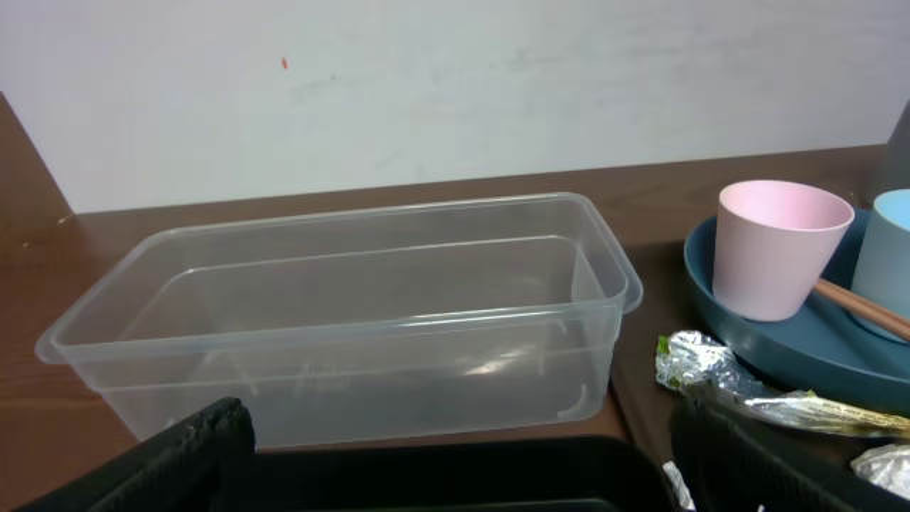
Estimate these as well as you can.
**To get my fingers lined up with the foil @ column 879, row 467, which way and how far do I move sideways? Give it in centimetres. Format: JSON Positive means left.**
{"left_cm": -20.0}

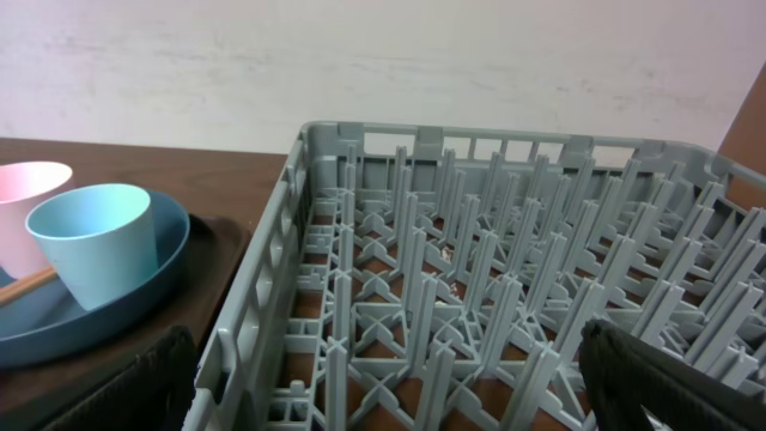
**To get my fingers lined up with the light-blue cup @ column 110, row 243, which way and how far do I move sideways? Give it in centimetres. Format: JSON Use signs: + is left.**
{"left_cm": 18.7}

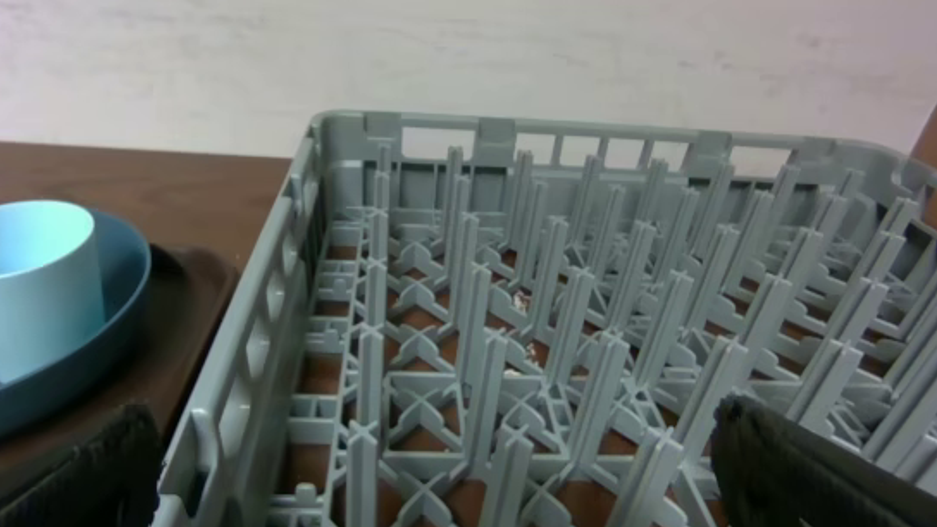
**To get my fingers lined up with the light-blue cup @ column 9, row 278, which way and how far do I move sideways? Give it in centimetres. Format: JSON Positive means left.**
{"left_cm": 19.3}

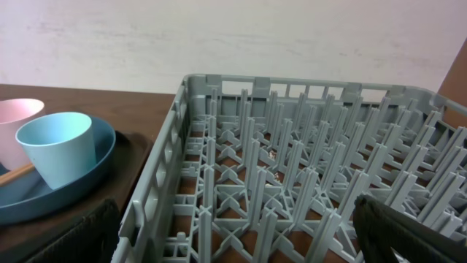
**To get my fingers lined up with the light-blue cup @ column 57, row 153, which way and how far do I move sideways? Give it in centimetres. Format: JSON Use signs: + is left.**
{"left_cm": 19.6}

